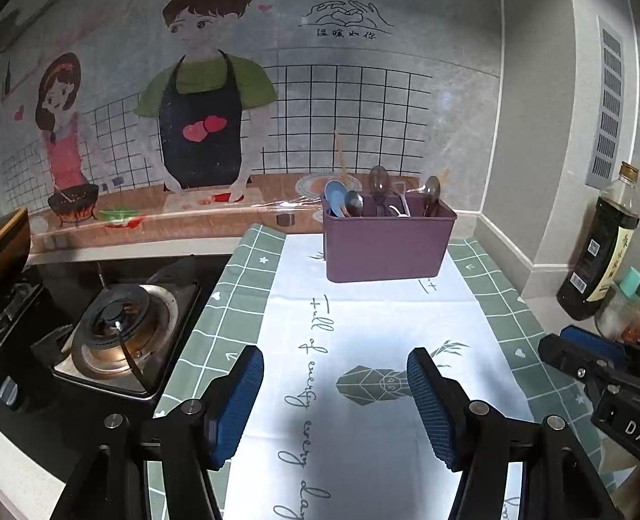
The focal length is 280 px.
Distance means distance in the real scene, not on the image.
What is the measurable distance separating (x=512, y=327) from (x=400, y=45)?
0.474 metres

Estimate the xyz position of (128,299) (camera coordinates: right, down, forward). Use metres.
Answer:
(-0.262, 0.050, 0.320)

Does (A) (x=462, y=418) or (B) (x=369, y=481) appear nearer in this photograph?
(A) (x=462, y=418)

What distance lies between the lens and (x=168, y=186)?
48.8 cm

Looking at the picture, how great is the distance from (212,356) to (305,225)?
0.310m

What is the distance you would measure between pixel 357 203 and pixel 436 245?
133 mm

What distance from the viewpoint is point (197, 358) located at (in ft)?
0.895

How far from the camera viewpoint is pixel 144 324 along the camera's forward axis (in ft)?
0.964

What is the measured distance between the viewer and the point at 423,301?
374 millimetres

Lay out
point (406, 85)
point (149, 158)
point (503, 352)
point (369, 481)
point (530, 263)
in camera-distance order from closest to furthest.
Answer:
1. point (369, 481)
2. point (503, 352)
3. point (530, 263)
4. point (406, 85)
5. point (149, 158)

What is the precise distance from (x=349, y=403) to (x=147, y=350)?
244mm

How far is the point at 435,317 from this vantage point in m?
0.347

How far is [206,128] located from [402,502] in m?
0.575

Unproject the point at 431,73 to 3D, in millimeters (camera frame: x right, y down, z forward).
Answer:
(184, -323, 382)

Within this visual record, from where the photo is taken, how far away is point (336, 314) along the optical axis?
35.5 centimetres

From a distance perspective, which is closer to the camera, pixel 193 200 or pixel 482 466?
pixel 482 466

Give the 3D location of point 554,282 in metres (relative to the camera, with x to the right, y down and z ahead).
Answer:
(0.396, 0.032, 0.357)

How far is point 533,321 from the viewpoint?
0.315m

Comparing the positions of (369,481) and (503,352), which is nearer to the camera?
(369,481)

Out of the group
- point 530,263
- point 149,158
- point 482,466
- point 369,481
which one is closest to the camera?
point 482,466

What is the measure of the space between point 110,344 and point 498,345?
1.557 feet

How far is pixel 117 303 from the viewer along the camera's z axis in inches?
12.06

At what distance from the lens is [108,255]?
495 millimetres
